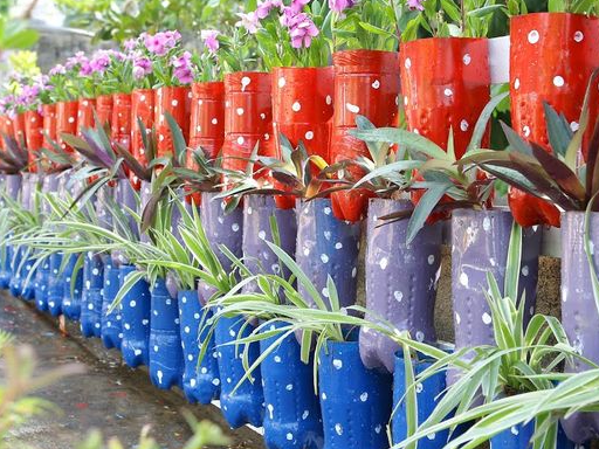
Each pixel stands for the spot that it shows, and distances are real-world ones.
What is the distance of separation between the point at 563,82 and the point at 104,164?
5.50 ft

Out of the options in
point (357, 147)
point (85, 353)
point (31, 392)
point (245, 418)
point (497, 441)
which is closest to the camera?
point (497, 441)

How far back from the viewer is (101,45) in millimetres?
9516

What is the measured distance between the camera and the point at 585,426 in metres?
1.26

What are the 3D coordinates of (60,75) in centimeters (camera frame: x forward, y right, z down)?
(402, -97, -61)

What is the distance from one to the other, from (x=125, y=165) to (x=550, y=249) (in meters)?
1.60

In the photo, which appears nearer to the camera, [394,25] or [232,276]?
[394,25]

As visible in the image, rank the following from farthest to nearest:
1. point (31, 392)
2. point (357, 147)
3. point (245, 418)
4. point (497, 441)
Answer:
point (31, 392)
point (245, 418)
point (357, 147)
point (497, 441)

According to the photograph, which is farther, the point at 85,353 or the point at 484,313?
the point at 85,353

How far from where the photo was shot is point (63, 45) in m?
11.9

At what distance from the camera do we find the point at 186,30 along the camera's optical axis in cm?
608

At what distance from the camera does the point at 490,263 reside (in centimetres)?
145

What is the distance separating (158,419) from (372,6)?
1.32 meters

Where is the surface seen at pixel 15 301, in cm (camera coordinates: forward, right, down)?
(454, -129, 35)

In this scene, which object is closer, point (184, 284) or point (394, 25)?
point (394, 25)

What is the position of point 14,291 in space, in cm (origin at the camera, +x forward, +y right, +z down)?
(430, -123, 29)

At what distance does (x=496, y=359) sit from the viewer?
4.19 feet

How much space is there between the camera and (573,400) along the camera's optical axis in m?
1.11

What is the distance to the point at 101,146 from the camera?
2.76m

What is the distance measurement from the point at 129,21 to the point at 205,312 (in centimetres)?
442

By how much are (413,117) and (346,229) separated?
342 millimetres

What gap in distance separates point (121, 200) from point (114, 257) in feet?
0.57

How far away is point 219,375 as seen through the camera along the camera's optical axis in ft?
7.39
